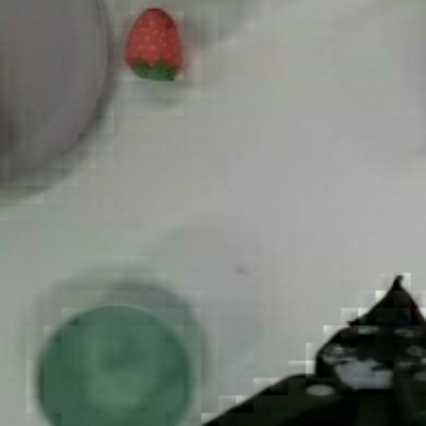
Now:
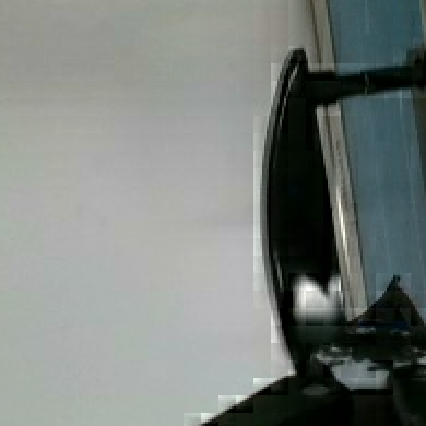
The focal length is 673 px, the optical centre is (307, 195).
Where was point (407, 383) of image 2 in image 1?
on the gripper
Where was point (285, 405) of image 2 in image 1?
on the gripper
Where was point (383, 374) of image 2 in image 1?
on the gripper
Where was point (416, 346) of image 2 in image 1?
on the gripper
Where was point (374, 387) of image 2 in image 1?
on the gripper
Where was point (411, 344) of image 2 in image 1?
on the gripper
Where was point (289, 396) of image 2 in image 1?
on the gripper
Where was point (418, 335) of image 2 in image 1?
on the gripper
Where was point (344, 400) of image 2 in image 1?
on the gripper
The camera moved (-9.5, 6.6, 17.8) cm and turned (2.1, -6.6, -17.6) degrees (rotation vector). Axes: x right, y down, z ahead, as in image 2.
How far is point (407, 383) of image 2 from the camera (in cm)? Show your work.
In image 1: it moves with the camera, so can't triangulate
Estimated depth ≈ 10.8 cm
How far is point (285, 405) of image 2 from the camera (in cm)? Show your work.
In image 1: it moves with the camera, so can't triangulate
Estimated depth ≈ 10.2 cm
